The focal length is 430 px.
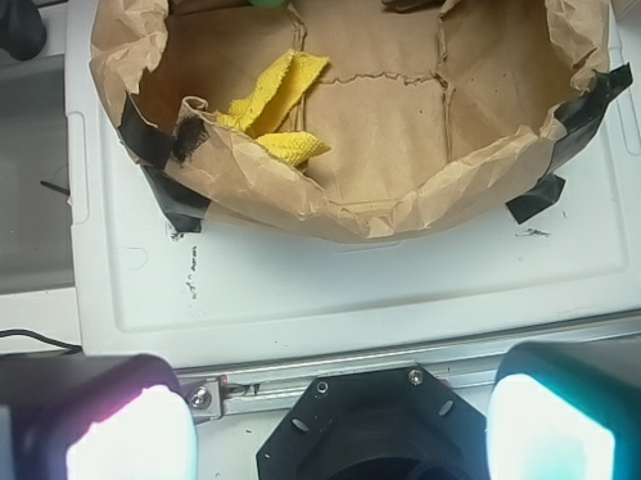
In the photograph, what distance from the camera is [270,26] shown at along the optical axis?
0.971ft

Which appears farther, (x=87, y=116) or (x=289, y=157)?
(x=87, y=116)

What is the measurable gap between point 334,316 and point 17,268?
0.245m

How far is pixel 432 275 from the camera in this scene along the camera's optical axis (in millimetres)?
290

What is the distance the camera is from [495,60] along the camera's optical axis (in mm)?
290

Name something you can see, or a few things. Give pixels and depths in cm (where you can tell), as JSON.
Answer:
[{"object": "white board", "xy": [356, 291], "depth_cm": 29.0}, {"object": "cloth", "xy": [275, 98], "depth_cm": 28.0}, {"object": "bag", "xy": [356, 208]}]

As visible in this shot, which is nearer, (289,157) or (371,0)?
(289,157)

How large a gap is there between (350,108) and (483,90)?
9.4 cm

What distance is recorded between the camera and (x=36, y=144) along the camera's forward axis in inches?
12.65

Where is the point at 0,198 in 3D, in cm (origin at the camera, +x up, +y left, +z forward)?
(3.3, 25.3, 32.1)

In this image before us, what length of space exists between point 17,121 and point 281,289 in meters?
0.253

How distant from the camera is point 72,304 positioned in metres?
0.306

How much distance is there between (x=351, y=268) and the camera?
29.1cm

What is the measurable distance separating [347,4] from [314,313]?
0.221 meters

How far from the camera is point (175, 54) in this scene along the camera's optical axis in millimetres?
298

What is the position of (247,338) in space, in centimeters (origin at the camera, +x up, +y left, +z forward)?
(-6.7, 5.0, 29.1)

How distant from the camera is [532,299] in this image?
11.26 inches
